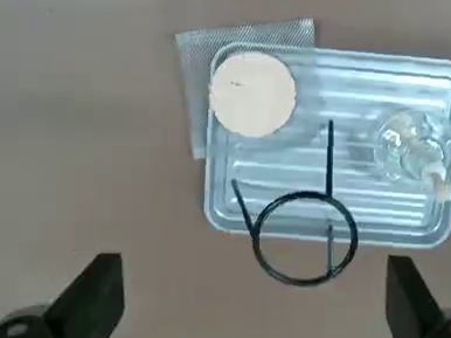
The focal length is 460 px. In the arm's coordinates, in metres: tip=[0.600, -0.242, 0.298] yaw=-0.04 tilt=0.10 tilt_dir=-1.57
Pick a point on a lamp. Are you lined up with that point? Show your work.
Lamp: at (412, 150)
Where the gripper would land: (277, 100)
Error right in the picture: about 0.134 m
Error up in the picture: about -0.053 m
Picture right, in the arm's axes = (cos(yaw), sin(yaw)) = (cos(-0.04), sin(-0.04)) = (0.999, -0.040)
Picture up, in the arm's axes = (-sin(yaw), cos(yaw)) = (0.040, 0.999)
Move = error right * picture right + error up * picture up = 0.134 * (0.999, -0.040) + (-0.053) * (0.040, 0.999) = (0.132, -0.058) m
Goal = tip + move = (0.600, -0.242) + (0.132, -0.058) = (0.732, -0.300) m
Length of the move = sqrt(0.132^2 + (-0.058)^2) = 0.144 m
Lined up (within 0.02 m)? 0.144 >= 0.02, so no
